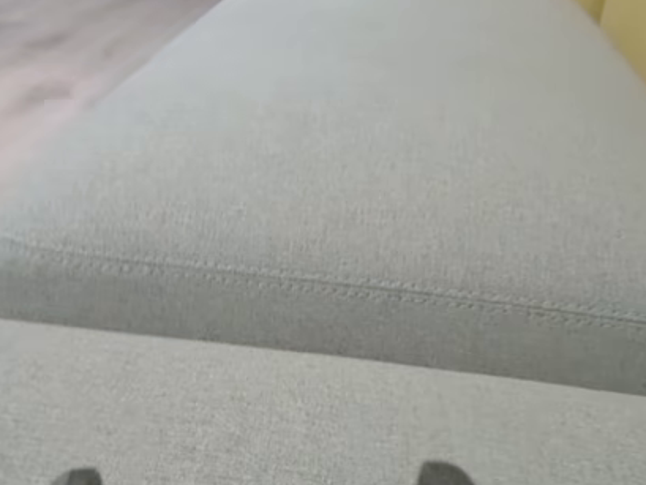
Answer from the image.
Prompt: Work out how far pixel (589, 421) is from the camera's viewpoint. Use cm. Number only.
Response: 30.2

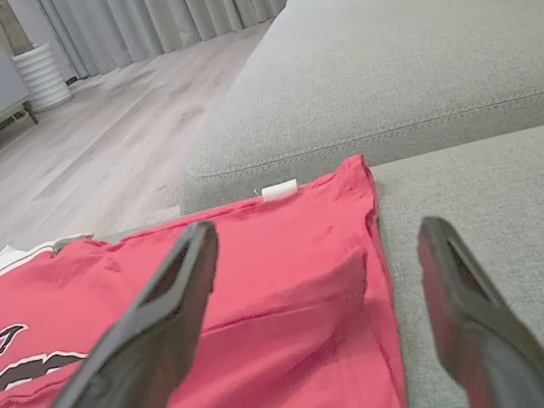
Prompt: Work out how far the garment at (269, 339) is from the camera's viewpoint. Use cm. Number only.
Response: 19.9

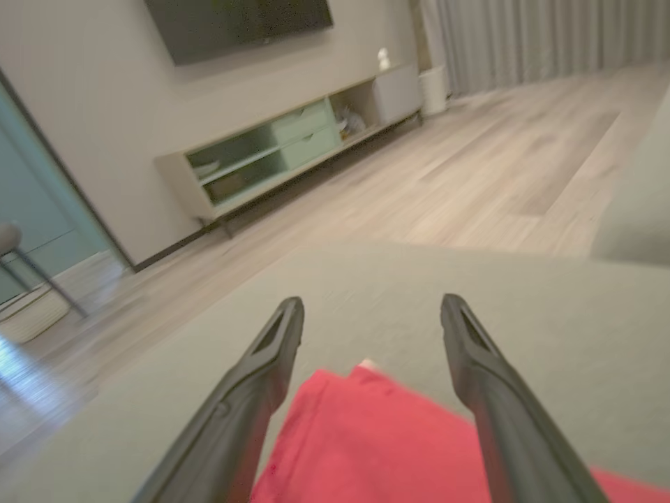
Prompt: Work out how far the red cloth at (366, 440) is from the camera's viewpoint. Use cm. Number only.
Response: 16.1

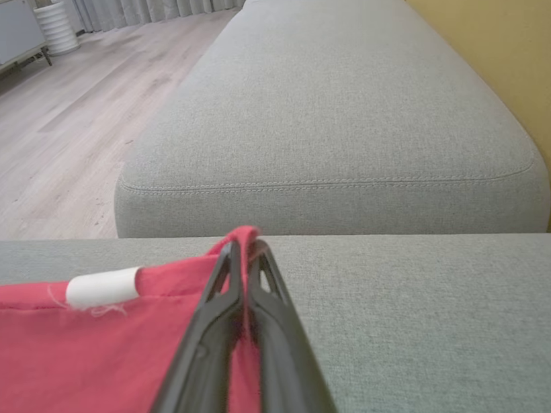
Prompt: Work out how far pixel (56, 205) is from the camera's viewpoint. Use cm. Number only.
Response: 99.0

